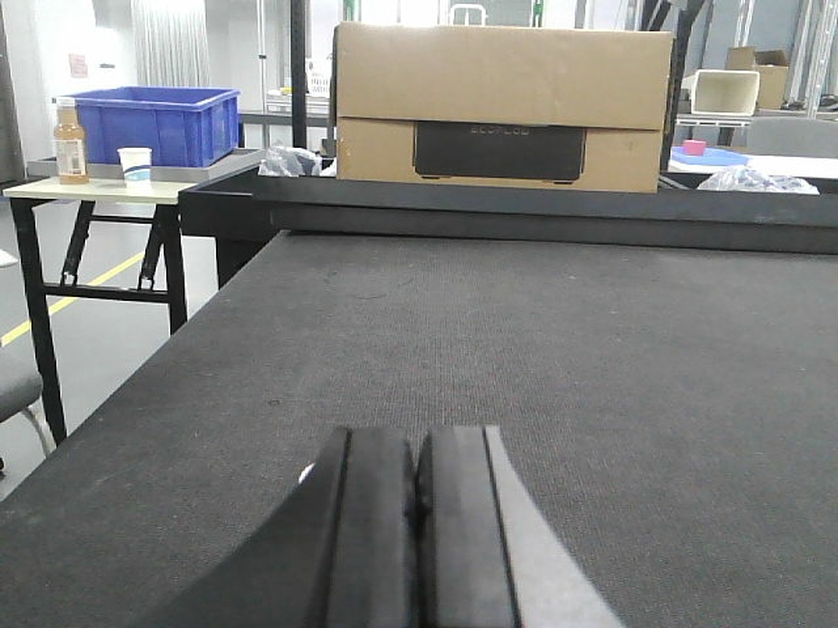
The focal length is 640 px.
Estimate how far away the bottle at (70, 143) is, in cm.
152.0
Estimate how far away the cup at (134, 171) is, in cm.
162.5
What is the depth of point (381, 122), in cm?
86.6
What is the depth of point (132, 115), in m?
1.61
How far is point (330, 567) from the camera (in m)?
0.08
